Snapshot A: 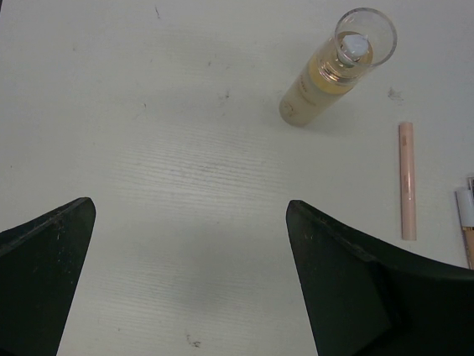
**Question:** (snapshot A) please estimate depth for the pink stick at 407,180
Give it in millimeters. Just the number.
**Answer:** 359

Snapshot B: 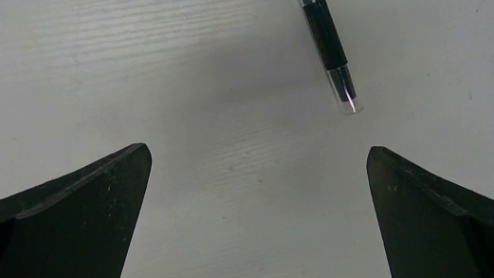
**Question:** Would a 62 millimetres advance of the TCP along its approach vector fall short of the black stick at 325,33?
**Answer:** Yes

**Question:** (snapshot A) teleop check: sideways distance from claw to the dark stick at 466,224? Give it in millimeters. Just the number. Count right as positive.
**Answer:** 292

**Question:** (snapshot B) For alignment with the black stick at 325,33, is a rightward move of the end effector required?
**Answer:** Yes

